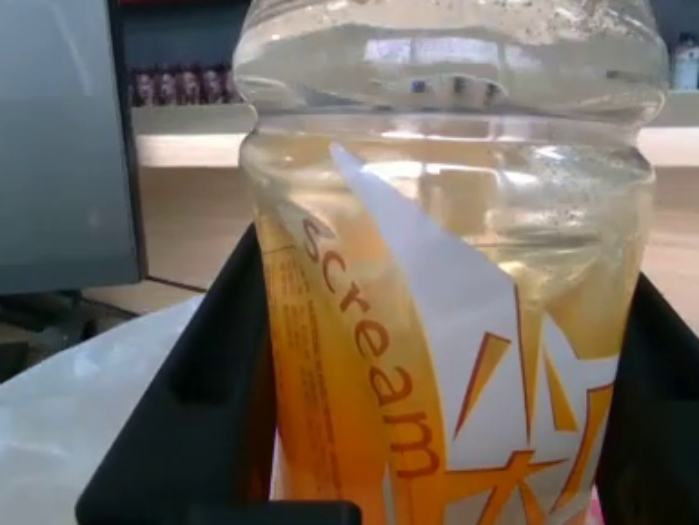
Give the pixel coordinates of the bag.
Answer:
(0,464)

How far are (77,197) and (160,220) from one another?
0.131 meters

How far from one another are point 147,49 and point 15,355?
1568mm

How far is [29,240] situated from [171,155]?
0.092m

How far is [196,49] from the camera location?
179.6cm

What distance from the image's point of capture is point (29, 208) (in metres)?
0.338

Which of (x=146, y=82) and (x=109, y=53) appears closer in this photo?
(x=109, y=53)

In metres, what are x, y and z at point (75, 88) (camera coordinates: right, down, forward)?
(-0.147, -0.094, 0.327)

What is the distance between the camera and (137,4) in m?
1.753

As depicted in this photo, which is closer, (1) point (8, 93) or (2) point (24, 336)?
(1) point (8, 93)

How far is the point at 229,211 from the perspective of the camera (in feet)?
1.479

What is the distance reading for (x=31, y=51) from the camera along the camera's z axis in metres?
0.325

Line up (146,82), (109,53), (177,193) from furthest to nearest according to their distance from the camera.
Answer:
(146,82), (177,193), (109,53)

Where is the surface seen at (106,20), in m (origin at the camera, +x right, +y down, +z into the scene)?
(-0.130, -0.129, 0.322)

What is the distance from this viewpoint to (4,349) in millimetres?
479

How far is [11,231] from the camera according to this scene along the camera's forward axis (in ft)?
1.118

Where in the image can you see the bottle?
[445,246]

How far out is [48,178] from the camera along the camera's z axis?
0.335 metres

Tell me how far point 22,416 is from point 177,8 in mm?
1821
